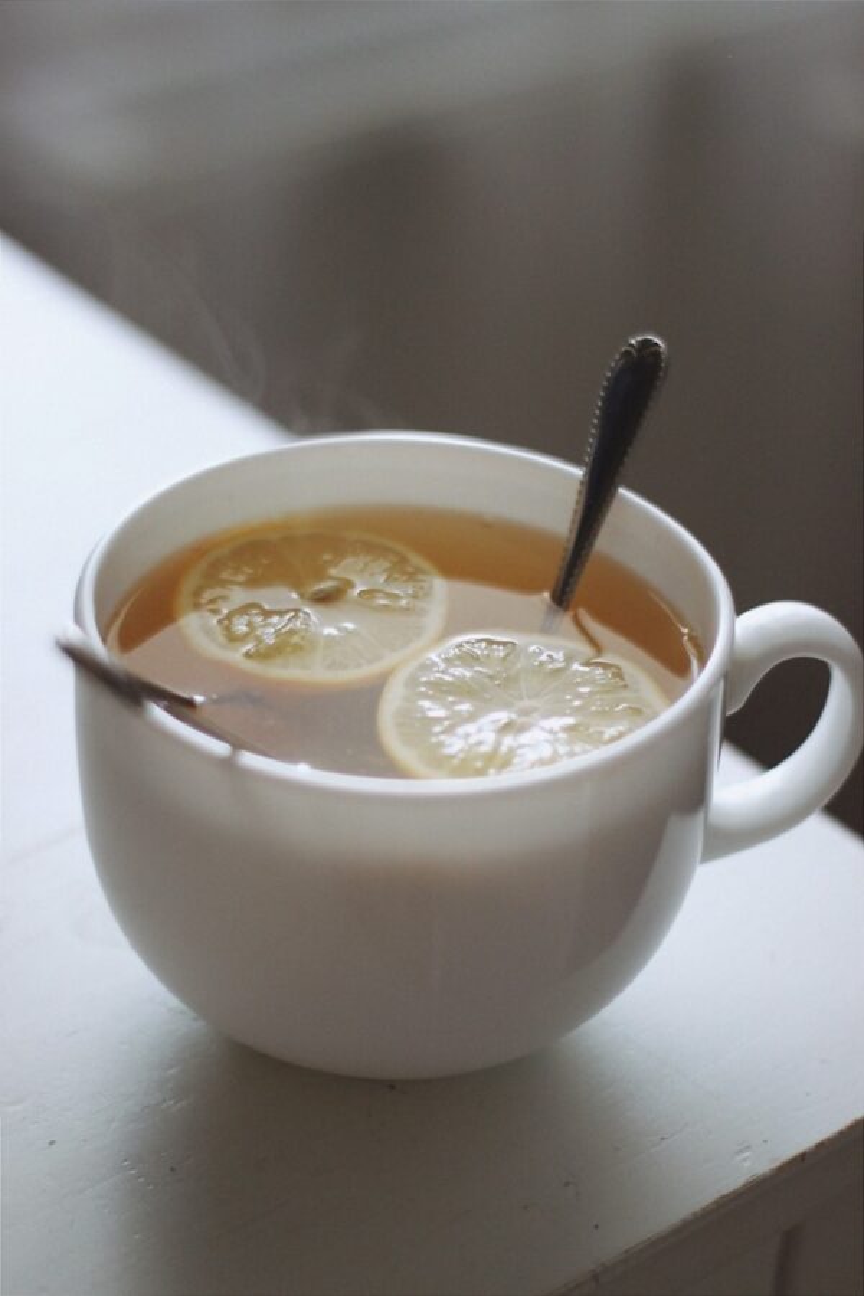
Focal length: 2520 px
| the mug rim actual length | 10cm |
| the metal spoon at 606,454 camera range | 46cm |
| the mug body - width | 10cm |
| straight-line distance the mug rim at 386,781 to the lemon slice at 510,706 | 5cm |
